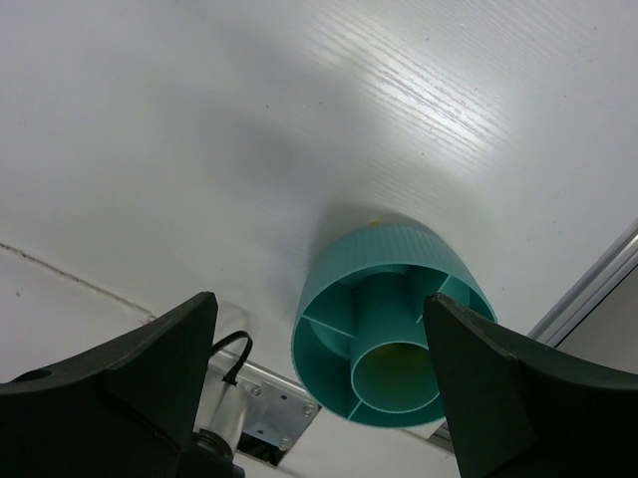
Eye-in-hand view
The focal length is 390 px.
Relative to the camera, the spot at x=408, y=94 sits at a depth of 0.298 m.
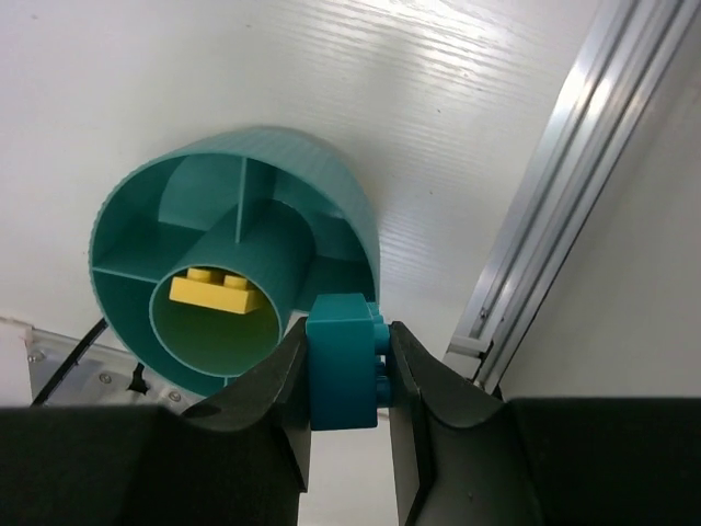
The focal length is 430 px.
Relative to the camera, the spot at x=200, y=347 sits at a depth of 0.215 m.
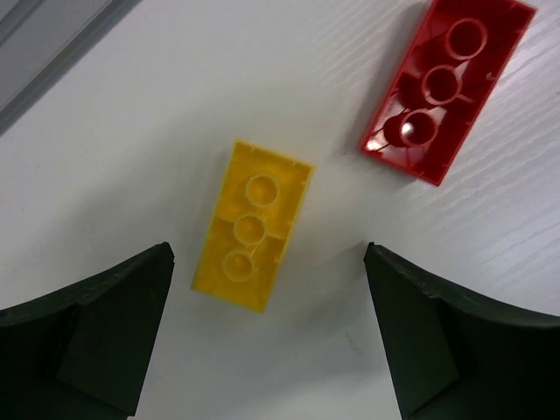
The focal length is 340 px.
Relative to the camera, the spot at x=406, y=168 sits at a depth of 0.129 m.
